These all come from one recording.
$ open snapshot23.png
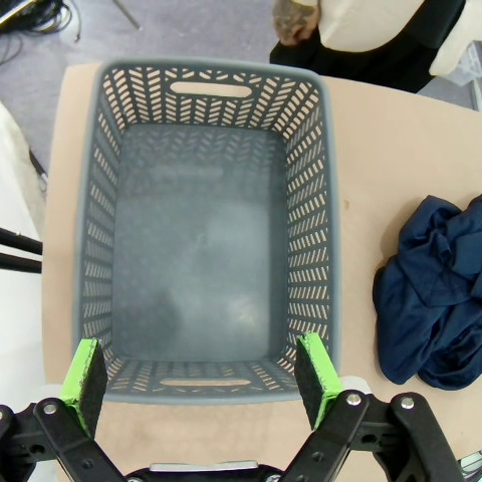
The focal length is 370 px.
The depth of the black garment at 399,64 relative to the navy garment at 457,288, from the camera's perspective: farther.
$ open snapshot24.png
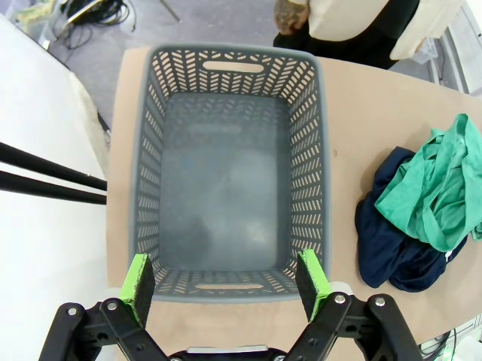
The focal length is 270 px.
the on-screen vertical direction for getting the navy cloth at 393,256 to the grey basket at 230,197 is up
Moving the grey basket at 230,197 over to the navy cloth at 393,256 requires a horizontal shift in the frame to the right.
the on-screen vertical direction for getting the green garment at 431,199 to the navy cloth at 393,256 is down
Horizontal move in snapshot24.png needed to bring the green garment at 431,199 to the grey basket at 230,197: left.
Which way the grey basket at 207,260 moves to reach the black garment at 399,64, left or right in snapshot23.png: right.
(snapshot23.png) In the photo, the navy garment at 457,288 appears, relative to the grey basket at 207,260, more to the right.
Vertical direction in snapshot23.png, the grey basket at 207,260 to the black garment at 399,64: up.
